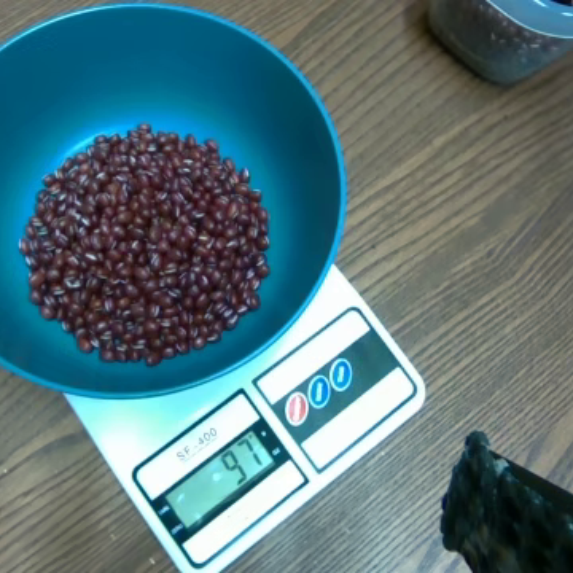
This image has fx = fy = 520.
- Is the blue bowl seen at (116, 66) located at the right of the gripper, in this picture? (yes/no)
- No
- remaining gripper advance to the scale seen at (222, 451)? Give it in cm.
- The gripper's remaining advance to be level with the scale seen at (222, 451) is 12.1 centimeters.
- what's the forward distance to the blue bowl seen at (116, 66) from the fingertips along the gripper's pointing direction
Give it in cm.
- Counting only the direction the gripper points, the blue bowl seen at (116, 66) is ahead of the jaw tips by 19.8 centimeters.
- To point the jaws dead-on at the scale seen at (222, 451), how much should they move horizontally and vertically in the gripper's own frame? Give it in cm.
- The in-plane displacement from the gripper axis to the scale seen at (222, 451) amounts to 0.6 centimeters to the right and 11.1 centimeters down.
